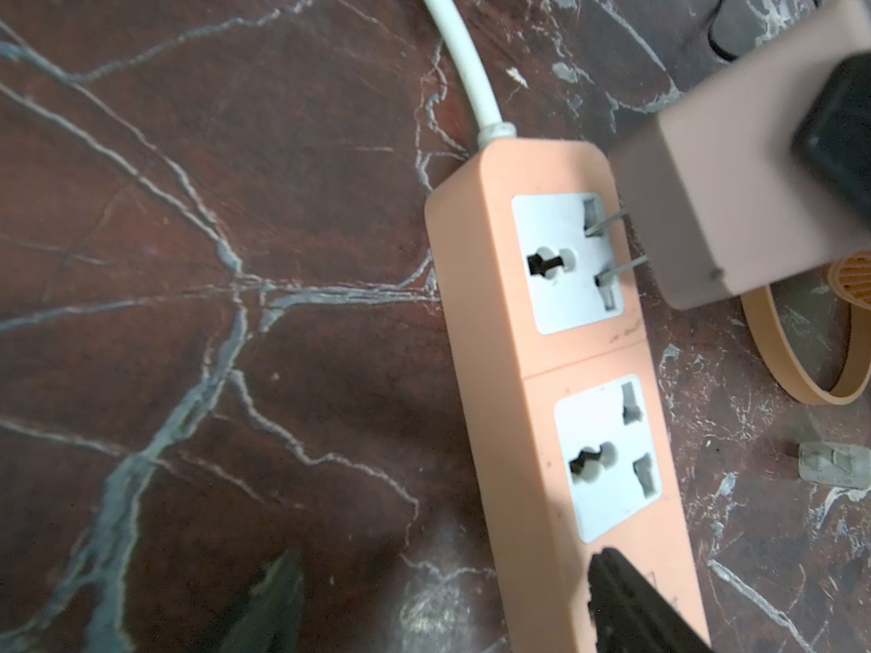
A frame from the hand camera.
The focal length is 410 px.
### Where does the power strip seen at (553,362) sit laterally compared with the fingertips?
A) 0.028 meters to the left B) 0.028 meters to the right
B

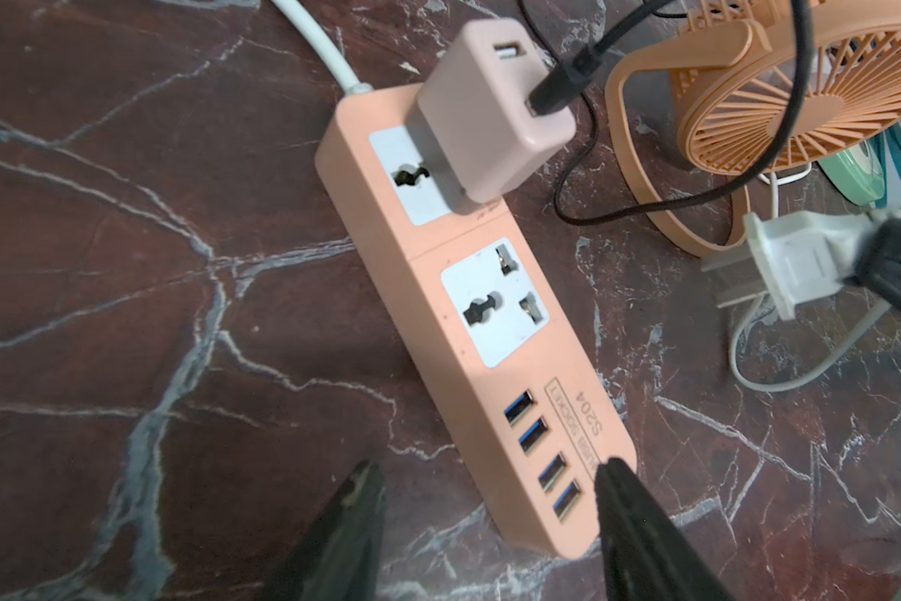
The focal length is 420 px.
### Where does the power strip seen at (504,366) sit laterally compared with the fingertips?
0.006 meters to the right

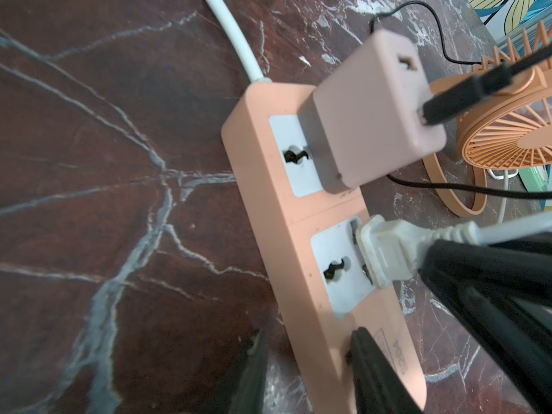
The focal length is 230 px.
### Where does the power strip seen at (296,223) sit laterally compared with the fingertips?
0.005 meters to the left

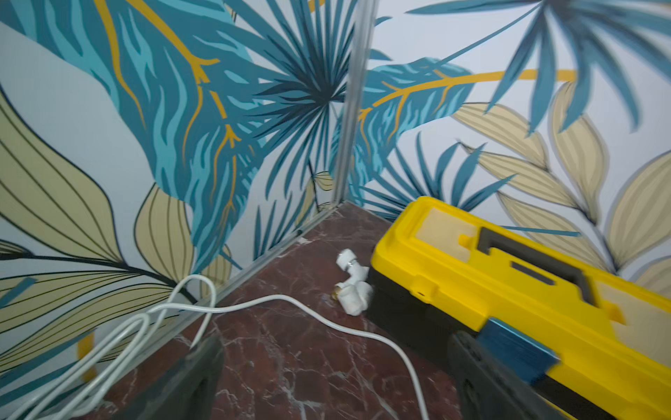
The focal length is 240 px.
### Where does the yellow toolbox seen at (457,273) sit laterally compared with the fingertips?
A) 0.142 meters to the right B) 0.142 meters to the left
A

